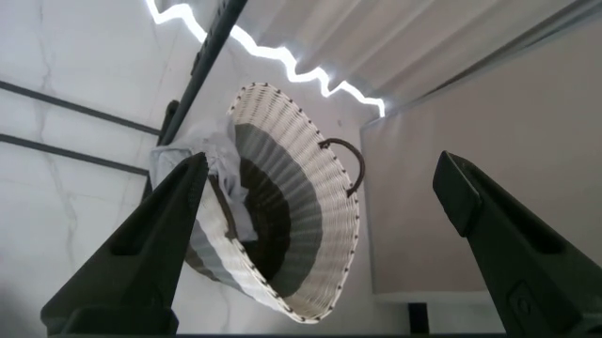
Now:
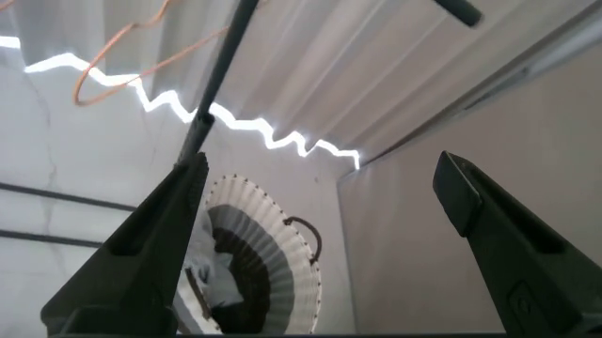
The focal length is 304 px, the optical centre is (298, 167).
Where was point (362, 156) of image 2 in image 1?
[389, 105]
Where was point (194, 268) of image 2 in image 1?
[220, 174]
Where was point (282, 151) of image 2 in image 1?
[304, 87]
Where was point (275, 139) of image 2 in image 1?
[297, 72]
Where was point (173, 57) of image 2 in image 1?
out of view
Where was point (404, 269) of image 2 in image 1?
[434, 221]
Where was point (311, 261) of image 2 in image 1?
[349, 192]
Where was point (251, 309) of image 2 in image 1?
[266, 249]
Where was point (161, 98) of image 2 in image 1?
[172, 10]
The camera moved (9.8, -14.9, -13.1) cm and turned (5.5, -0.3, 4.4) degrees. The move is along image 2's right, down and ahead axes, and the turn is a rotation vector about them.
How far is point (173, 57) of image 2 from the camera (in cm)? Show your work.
Same point in image 1: out of view, so can't triangulate
Estimated depth ≈ 115.9 cm
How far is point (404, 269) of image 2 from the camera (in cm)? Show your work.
Same point in image 1: (434, 221)
Lens distortion: small
With the camera's turn undone = (434, 221) rotated by (-5.5, 0.3, -4.4) degrees = (444, 241)
Parallax in x = 444 - 404 = 40 px
Pixels from centre = 444 - 298 = 146 px
Depth = (focal length · move right - pixels from centre · move ahead) / parallax = (304 · 9.8 - 146 · (-13.1)) / 40 = (2979.2 - (-1912.6)) / 40 = 4891.8 / 40 = 122.3 cm
